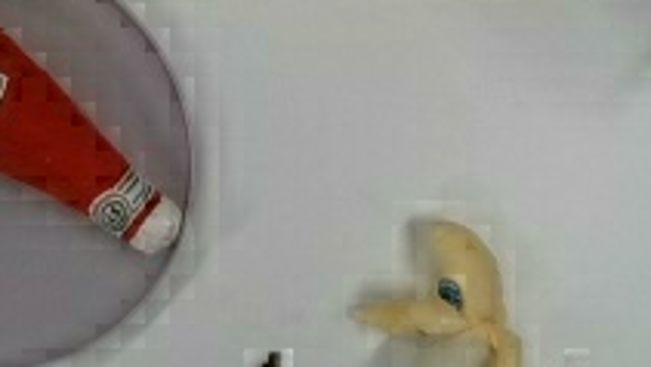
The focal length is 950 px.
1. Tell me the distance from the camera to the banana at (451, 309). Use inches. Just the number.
21.7
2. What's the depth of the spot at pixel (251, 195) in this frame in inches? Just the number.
21.6
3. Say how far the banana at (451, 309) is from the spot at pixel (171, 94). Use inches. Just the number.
8.0
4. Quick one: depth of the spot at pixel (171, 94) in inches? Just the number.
21.5
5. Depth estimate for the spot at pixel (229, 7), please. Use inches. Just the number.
21.7
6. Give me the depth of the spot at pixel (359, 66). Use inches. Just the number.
21.9
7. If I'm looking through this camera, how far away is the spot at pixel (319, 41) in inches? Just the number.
21.9
